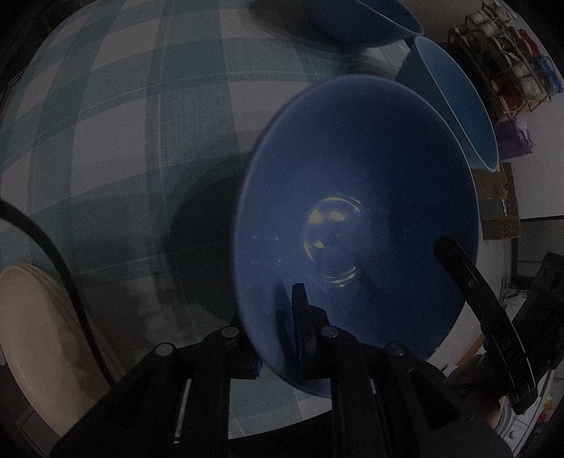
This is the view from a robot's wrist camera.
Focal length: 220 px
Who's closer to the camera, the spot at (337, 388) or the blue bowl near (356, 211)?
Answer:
The spot at (337, 388).
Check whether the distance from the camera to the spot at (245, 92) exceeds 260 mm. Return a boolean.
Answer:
False
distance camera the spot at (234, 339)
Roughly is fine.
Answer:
74 mm.
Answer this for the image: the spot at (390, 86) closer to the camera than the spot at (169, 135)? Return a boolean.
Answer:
True
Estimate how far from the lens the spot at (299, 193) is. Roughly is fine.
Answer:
124 mm.
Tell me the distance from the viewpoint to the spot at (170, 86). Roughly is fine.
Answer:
136 mm.
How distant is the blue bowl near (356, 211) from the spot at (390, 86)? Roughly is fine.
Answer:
94 mm.
